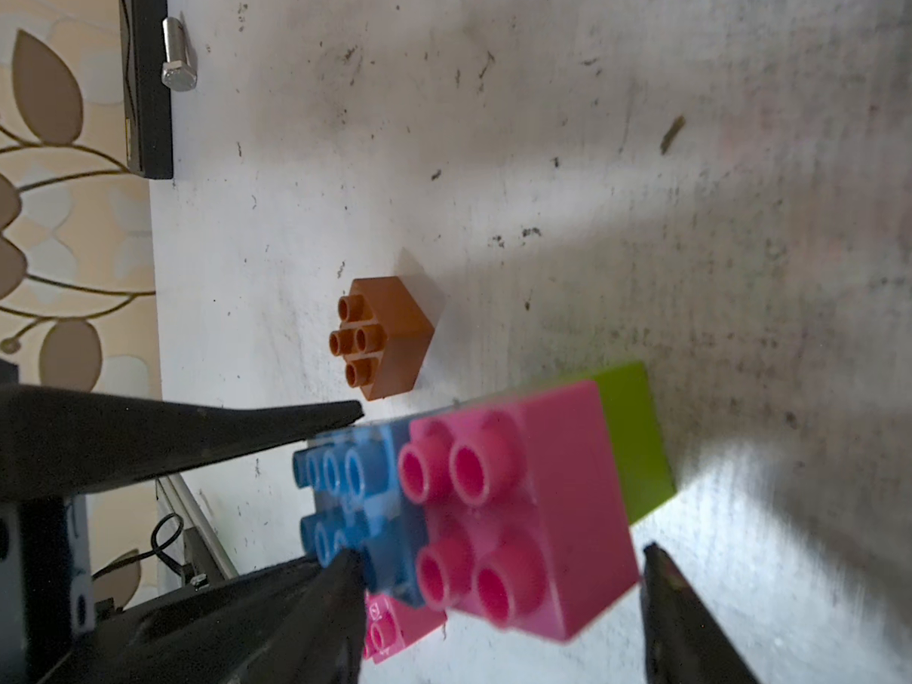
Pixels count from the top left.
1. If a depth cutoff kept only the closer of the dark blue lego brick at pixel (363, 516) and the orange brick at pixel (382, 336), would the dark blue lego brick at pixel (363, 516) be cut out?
No
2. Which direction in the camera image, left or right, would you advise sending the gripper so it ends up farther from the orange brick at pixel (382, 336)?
Right
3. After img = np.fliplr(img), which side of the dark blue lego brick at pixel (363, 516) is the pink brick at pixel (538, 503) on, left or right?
Left
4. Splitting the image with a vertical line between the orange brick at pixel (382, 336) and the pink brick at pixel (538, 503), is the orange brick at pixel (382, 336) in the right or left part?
Left
